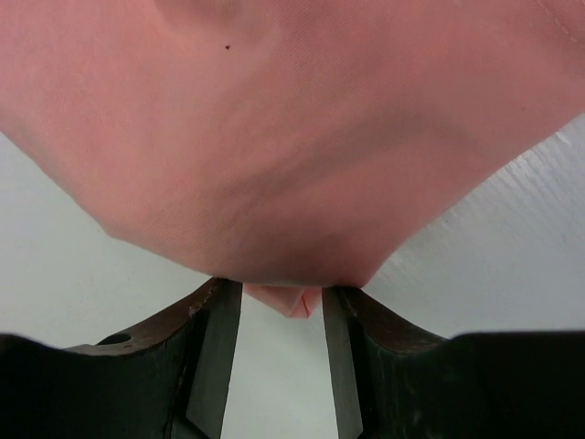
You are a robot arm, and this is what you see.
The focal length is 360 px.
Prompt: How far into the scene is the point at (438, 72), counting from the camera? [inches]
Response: 3.8 in.

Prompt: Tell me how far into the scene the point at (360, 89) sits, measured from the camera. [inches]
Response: 3.8 in.

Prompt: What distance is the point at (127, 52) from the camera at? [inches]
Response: 4.4 in.

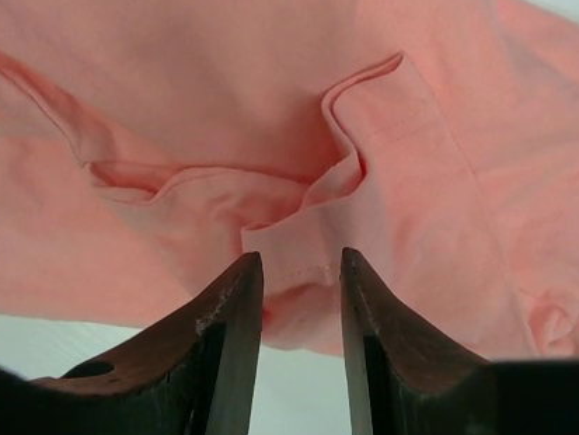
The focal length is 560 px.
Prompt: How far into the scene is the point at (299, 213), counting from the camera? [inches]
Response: 6.6 in.

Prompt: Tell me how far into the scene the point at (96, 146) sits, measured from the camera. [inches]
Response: 7.0 in.

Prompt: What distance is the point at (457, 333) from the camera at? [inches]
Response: 9.3 in.

